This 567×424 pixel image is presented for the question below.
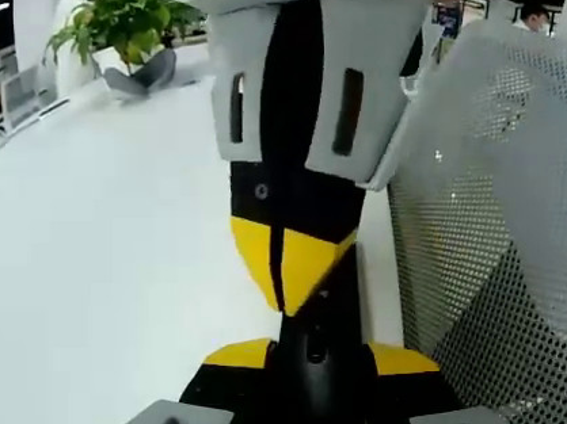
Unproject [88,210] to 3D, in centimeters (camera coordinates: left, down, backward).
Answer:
(19.2, 0.1, -23.3)

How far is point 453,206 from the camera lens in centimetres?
17.0

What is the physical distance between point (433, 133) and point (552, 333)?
178mm

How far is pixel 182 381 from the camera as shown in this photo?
11.9 cm

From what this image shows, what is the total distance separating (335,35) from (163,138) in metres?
0.317

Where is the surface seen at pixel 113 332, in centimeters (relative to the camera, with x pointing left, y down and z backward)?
(10.5, 7.2, -14.0)

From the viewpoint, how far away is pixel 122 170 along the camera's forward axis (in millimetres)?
287

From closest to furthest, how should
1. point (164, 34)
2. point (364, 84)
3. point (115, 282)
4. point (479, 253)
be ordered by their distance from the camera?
point (364, 84), point (479, 253), point (115, 282), point (164, 34)

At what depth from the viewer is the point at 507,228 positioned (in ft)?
0.413

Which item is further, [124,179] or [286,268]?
[124,179]

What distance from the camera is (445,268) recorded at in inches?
6.33

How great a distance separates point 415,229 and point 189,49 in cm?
129.9

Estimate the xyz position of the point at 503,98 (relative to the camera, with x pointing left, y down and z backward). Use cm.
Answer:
(-14.8, -7.8, -14.1)

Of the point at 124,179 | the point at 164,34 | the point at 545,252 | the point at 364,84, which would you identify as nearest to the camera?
the point at 364,84

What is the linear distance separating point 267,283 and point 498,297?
12.5 centimetres

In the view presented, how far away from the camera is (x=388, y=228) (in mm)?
186

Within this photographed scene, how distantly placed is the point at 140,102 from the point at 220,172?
383 millimetres

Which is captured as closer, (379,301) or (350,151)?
(350,151)

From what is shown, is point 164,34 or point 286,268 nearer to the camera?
point 286,268

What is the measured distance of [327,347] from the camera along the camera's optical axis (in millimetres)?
104

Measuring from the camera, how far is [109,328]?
5.57 inches

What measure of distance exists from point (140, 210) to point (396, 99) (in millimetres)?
222

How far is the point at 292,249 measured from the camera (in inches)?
4.49
